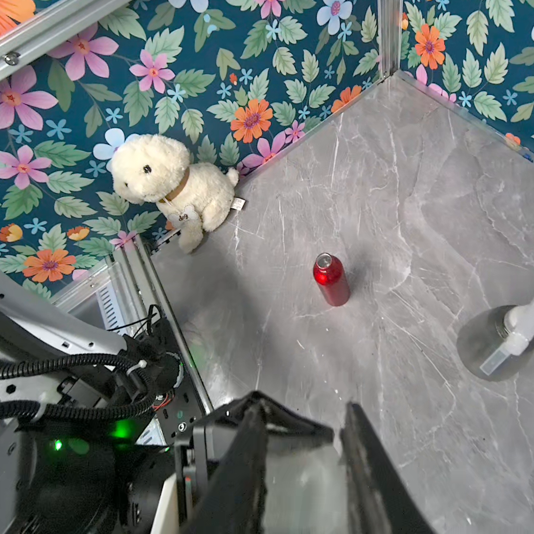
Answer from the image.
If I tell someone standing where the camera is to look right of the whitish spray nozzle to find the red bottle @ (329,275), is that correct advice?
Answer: No
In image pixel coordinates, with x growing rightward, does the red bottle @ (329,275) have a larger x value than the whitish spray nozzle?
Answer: No
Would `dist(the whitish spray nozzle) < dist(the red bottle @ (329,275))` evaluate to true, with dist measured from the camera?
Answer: Yes
